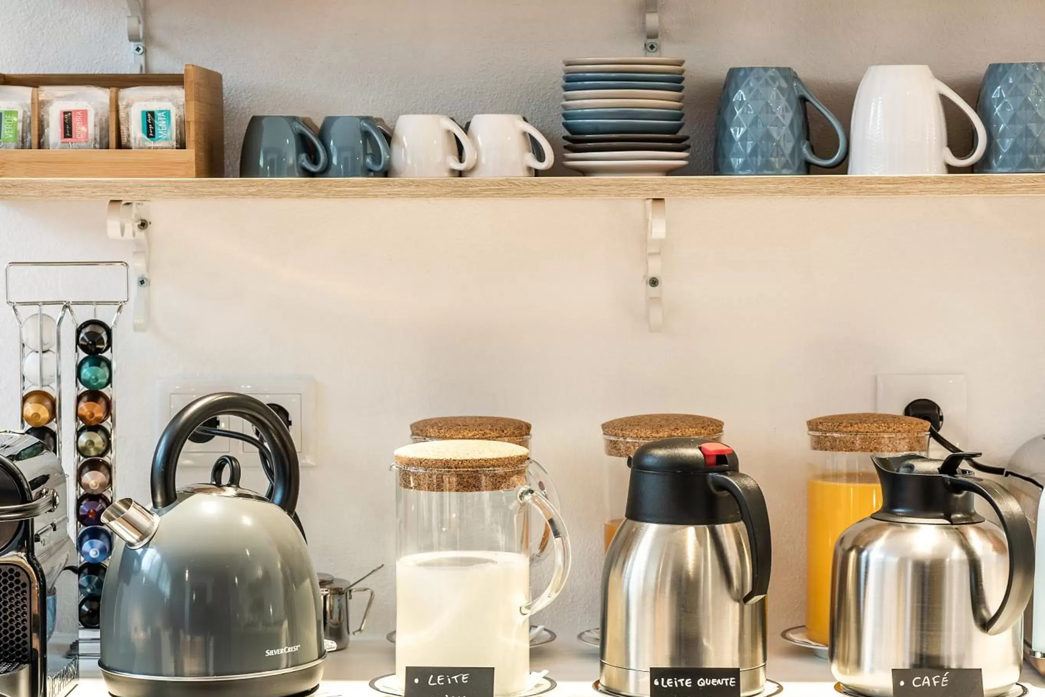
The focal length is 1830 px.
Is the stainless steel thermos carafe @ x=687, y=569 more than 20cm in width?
Nope

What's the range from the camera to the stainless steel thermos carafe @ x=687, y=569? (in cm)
Approx. 143.9cm

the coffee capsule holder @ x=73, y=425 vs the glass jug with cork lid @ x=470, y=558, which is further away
The coffee capsule holder

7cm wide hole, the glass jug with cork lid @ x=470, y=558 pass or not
Nope

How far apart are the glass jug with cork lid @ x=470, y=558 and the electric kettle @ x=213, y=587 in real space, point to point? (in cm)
Approx. 21.2cm

